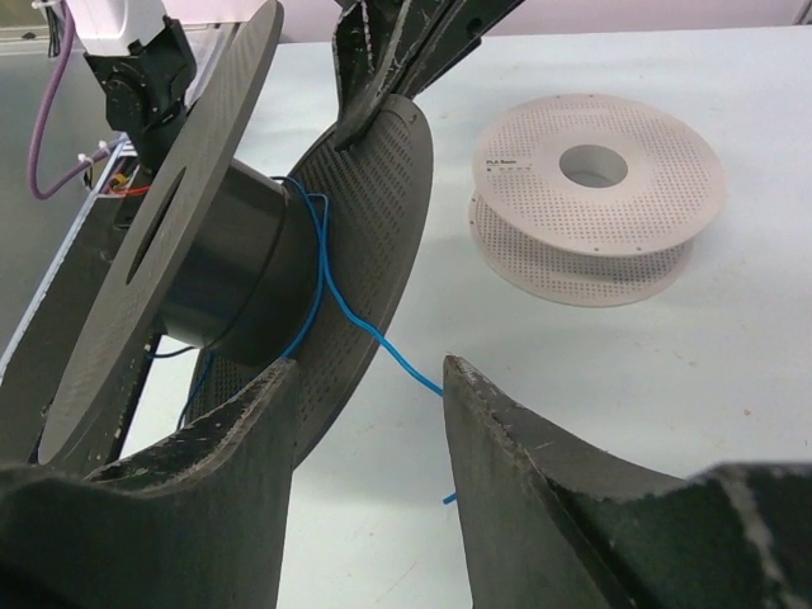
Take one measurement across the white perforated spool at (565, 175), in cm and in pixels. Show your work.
Physical span: about 19.6 cm
Endpoints: (475, 175), (723, 175)
Span in the image = 723 - 475 = 248 px
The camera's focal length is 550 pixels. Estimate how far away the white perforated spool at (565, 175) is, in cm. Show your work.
Depth = focal length * physical span / span in the image = 550 * 19.6 / 248 = 43.5 cm
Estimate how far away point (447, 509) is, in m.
0.36
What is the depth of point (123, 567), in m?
0.05
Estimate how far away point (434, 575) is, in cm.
34.0
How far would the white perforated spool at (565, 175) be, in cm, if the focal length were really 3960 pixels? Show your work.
Depth = focal length * physical span / span in the image = 3960 * 19.6 / 248 = 313.0 cm
